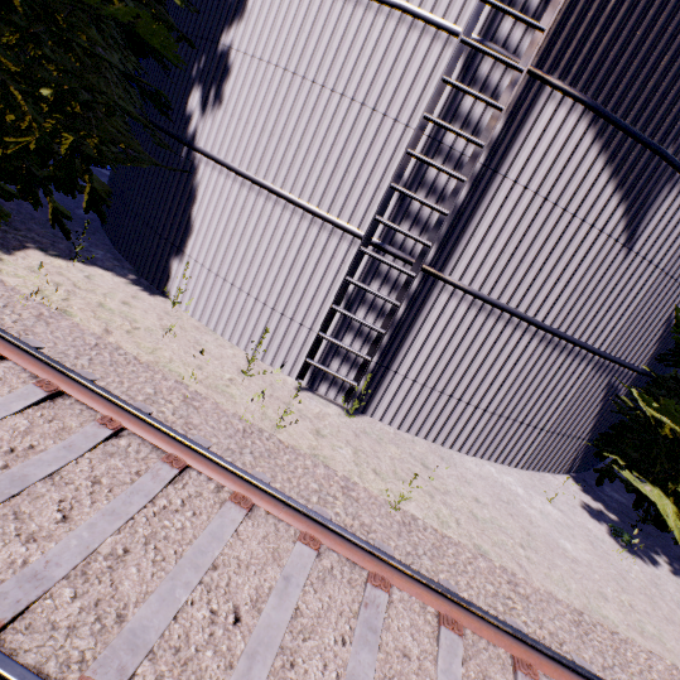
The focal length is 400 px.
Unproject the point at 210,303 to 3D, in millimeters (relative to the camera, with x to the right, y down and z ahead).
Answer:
(-2374, -692, 7571)

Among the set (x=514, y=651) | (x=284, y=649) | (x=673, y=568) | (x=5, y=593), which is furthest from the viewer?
(x=673, y=568)

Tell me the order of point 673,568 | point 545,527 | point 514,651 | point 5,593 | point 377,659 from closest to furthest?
point 5,593 < point 377,659 < point 514,651 < point 545,527 < point 673,568

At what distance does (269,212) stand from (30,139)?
13.0ft

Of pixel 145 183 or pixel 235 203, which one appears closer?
pixel 235 203

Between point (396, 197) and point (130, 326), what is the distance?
4.63 m

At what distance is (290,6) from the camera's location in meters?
6.19

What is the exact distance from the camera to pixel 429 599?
393 cm

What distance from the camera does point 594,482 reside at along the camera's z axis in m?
9.32

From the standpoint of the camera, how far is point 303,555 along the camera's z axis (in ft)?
12.6

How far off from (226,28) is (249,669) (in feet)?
28.4

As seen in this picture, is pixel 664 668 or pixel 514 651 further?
pixel 664 668

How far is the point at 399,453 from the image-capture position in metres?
6.63

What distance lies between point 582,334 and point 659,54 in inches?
167

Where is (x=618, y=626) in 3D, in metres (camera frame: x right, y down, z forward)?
(3.63, 3.70, 5.16)

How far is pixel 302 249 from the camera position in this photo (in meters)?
6.73

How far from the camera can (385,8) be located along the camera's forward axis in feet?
18.5

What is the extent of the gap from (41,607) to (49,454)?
1.36m

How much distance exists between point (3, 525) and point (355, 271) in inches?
190

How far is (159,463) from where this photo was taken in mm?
4052

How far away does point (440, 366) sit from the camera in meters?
6.93

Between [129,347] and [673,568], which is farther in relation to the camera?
[673,568]

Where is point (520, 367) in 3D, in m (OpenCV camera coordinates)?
(3.22, 0.48, 7.02)
